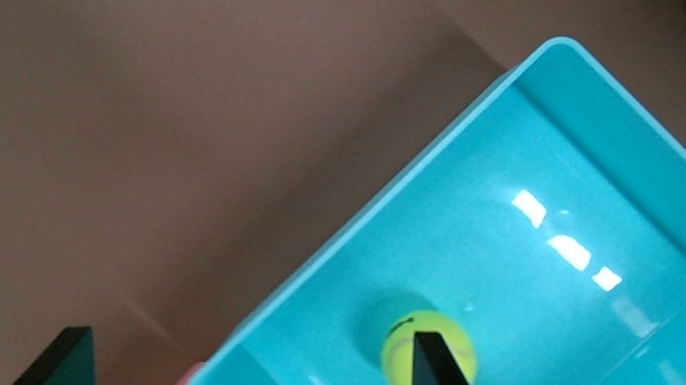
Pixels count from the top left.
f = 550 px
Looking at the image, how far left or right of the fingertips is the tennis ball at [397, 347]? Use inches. Approximately 3.3 inches to the right.
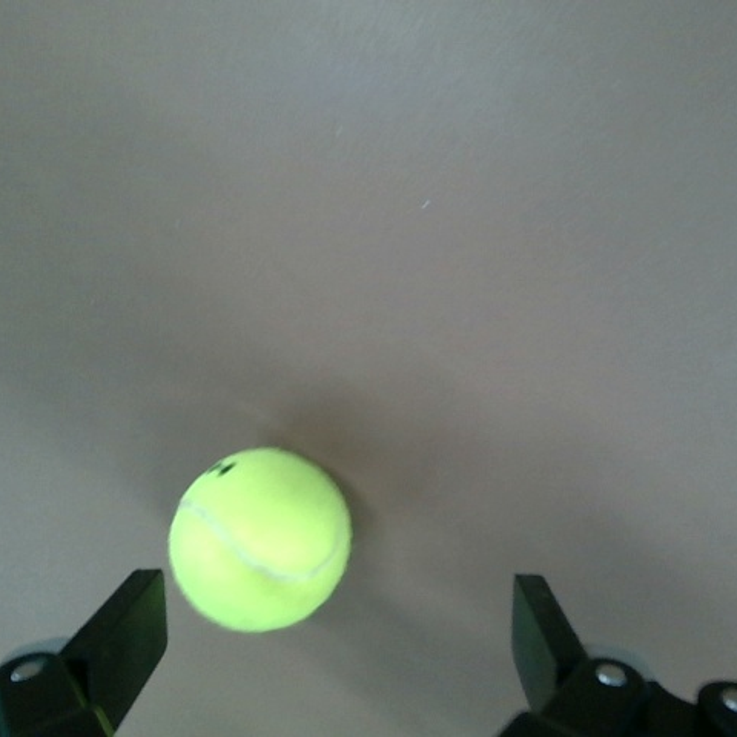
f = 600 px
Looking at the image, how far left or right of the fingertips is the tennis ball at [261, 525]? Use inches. Approximately 1.1 inches to the left.
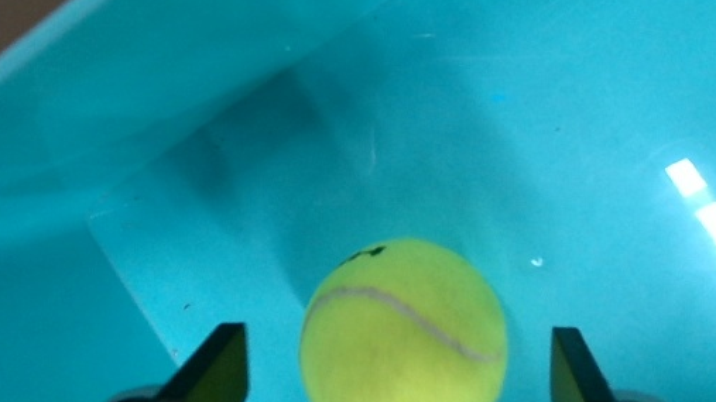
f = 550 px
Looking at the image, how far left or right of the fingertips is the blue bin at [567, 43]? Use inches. Approximately 2.1 inches to the right.
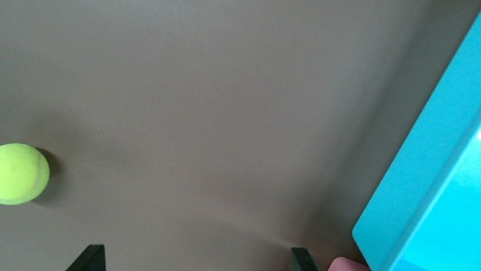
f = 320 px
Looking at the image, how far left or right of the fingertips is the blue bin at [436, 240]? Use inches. Approximately 11.0 inches to the right.
